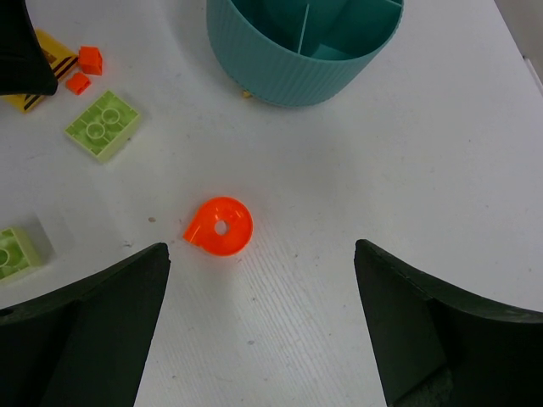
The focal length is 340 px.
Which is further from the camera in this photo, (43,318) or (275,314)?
(275,314)

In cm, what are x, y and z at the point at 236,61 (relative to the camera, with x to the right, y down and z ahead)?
(-2.9, -11.2, 25.8)

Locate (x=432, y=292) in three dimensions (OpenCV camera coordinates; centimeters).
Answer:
(4.1, 2.2, 8.6)

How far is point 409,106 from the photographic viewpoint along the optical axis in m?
0.362

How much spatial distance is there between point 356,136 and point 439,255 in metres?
0.148

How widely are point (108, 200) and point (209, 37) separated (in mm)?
158

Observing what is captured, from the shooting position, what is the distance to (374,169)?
1.105 ft

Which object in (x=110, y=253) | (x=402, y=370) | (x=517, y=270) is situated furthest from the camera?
(x=517, y=270)

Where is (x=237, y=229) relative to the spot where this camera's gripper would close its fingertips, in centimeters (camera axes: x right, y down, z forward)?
(-2.4, 0.0, 12.6)

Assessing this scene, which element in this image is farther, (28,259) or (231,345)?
(231,345)

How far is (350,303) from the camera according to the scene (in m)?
0.306

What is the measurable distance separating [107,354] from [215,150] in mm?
222

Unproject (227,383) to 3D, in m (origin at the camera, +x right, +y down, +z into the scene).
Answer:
(-0.037, 0.143, 0.267)

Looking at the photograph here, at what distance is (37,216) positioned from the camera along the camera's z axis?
0.251 metres

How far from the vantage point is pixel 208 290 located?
275 millimetres

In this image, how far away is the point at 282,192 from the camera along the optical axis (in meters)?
0.307

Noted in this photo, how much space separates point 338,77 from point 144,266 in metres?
0.205

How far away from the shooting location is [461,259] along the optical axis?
0.347 m

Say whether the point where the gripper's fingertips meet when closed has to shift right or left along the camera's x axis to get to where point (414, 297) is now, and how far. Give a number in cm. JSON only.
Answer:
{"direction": "right", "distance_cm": 4.2}

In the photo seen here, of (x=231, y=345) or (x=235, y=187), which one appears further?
(x=235, y=187)

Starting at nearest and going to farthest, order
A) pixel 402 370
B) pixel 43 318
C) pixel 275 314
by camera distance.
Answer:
1. pixel 43 318
2. pixel 402 370
3. pixel 275 314

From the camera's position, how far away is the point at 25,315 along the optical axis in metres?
0.072

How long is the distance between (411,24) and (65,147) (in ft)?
1.251

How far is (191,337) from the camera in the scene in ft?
0.872

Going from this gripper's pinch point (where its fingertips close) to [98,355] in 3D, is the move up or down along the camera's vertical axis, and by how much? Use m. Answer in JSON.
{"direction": "down", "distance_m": 0.021}

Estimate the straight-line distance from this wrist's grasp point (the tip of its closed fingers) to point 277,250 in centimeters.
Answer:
14.9

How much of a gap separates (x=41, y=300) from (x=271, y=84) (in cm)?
22.3
